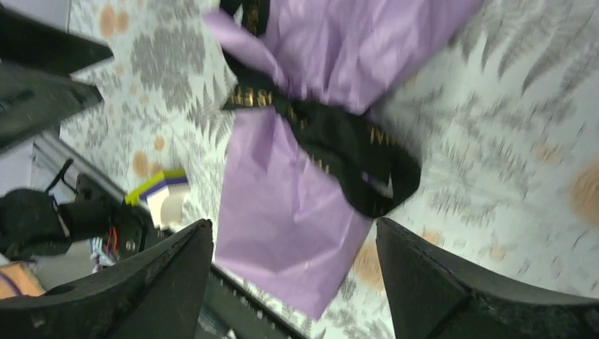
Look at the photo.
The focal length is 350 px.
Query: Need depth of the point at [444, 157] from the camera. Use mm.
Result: About 264 millimetres from the camera.
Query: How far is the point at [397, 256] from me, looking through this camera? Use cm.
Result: Estimated at 11.8 centimetres.
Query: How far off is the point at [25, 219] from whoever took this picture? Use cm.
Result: 42.1 centimetres from the camera.
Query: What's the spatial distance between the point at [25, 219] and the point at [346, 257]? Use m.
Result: My estimate is 0.405 metres.
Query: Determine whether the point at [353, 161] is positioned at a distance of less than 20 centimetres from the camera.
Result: No.
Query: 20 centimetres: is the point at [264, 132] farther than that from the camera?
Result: Yes.
